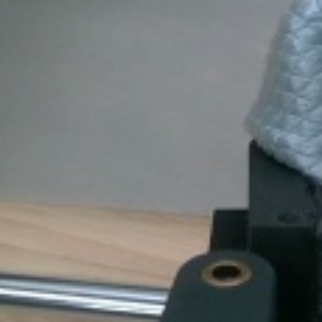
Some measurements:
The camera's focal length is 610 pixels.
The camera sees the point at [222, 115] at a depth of 0.197 metres.
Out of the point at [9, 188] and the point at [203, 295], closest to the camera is the point at [203, 295].
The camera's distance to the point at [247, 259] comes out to 0.073 metres.
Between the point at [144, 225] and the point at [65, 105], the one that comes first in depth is the point at [144, 225].
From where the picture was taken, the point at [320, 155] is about 0.086 metres away.
